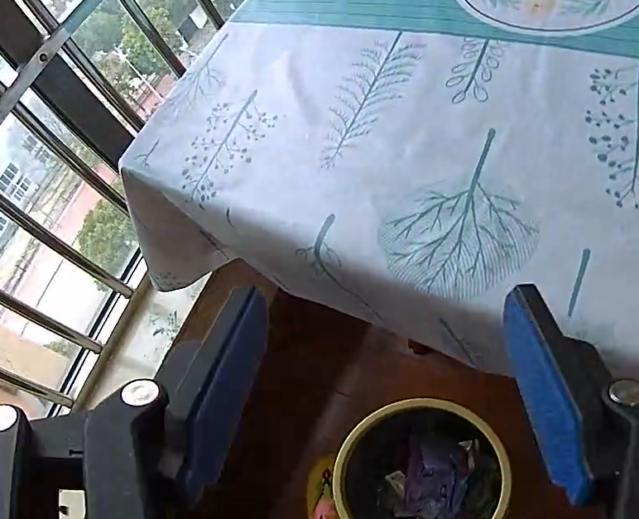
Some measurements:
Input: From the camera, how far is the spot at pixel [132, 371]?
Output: Approximately 31.0in.
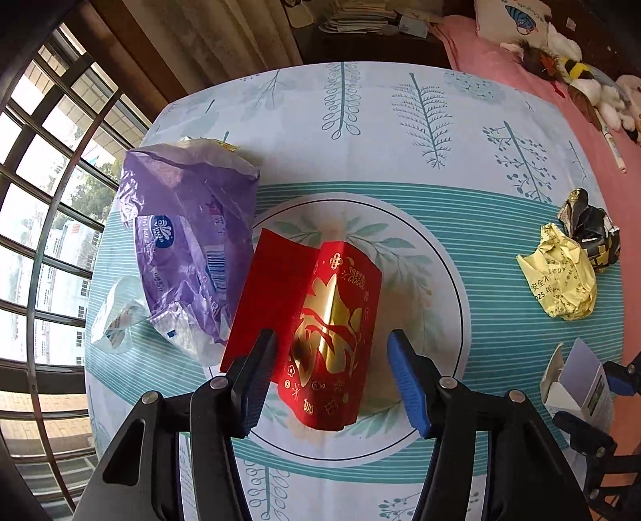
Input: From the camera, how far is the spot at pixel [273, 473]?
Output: Approximately 5.6in.
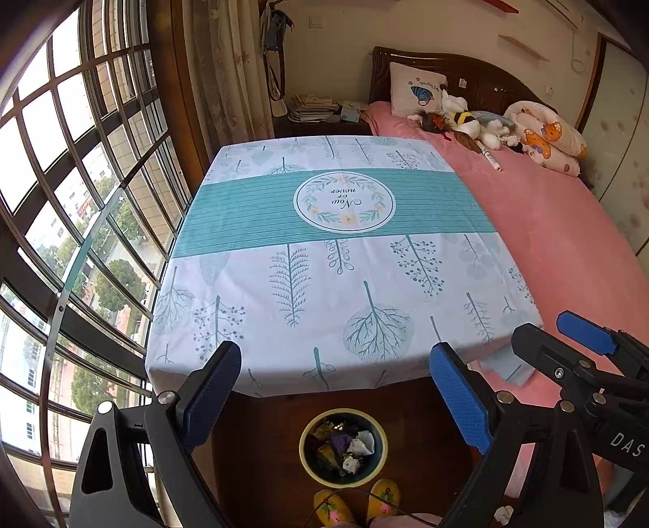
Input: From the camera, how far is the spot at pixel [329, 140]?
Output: Approximately 25.9in.
